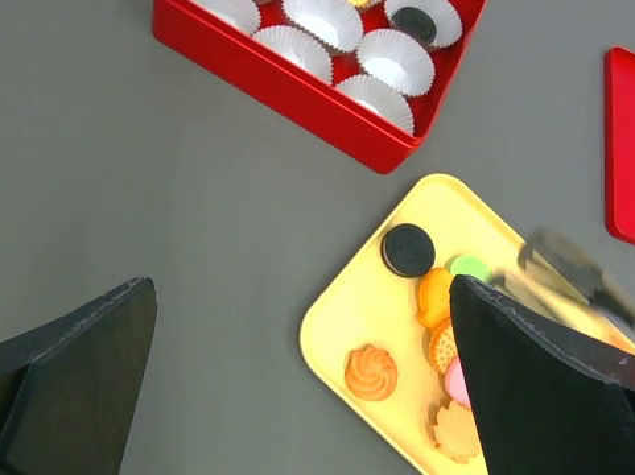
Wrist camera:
Checking: how far is the spot at (553,413) from my camera right now in cm? No need to be exact. Spell it out.
Nine centimetres

Give me the range from the camera to the spot at (260,388). Give it in cm. No need to be exact. Spell it out.
Thirty-seven centimetres

Do you think the spot at (367,24) or the spot at (155,140) is closer to the camera?
The spot at (155,140)

What's the depth to the spot at (200,319) in cm? No need to be exact. Spell it out.
Thirty-seven centimetres

Guess how far the spot at (225,418) is from the lens. Give it in cm. No need to be exact. Spell it out.
Thirty-six centimetres

At what distance from the camera does the spot at (126,352) appear in cm? No need to be exact. Spell it out.
Thirteen centimetres

